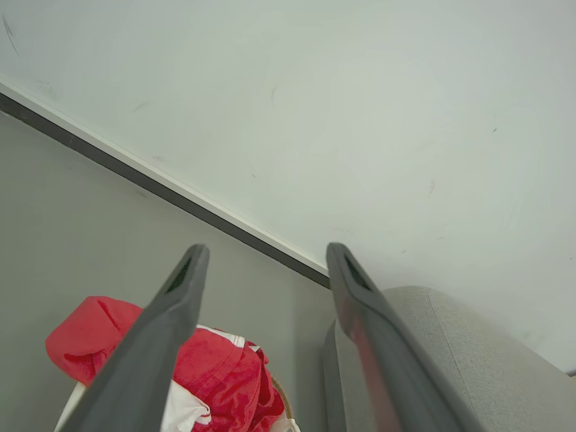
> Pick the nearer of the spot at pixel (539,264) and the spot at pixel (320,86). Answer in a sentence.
Between the spot at pixel (539,264) and the spot at pixel (320,86), the lens is nearest to the spot at pixel (320,86).
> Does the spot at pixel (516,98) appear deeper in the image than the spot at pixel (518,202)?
no
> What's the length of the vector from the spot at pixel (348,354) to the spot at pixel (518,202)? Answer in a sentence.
The estimated distance from the spot at pixel (518,202) to the spot at pixel (348,354) is 56.8 cm.
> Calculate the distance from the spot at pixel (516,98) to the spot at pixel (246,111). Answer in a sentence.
Measured in 3D, the distance from the spot at pixel (516,98) to the spot at pixel (246,111) is 53.2 cm.
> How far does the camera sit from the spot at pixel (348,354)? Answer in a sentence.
Relative to the camera, the spot at pixel (348,354) sits at a depth of 61.6 cm.
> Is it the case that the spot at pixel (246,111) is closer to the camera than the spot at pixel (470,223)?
yes
